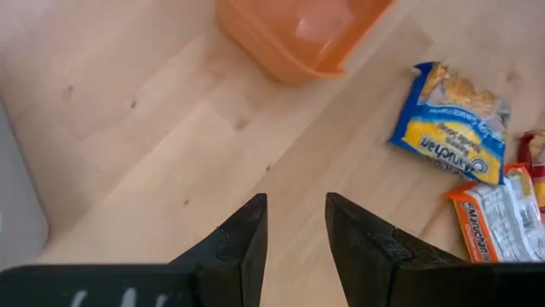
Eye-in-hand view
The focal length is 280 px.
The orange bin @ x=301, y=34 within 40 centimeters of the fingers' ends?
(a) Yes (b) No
(a)
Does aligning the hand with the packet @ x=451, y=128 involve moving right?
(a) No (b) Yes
(b)
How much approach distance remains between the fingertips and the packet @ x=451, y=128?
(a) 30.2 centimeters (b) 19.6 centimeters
(b)
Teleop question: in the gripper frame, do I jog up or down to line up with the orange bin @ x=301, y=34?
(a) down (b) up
(b)
